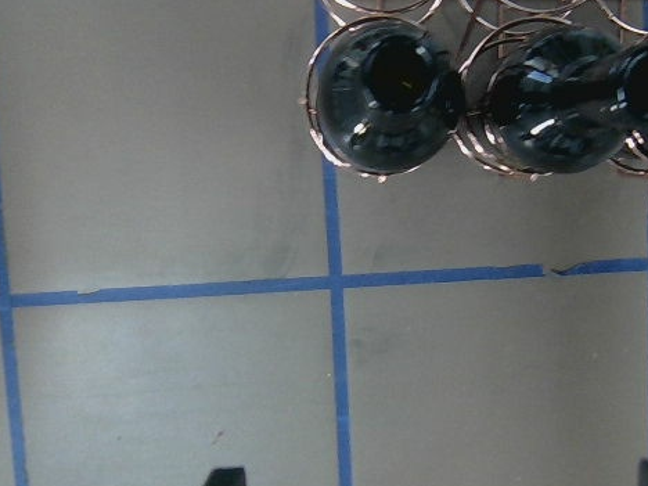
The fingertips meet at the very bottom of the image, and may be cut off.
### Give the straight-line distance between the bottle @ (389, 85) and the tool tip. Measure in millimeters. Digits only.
179

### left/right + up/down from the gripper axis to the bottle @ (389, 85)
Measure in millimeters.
13 to the left; 116 up

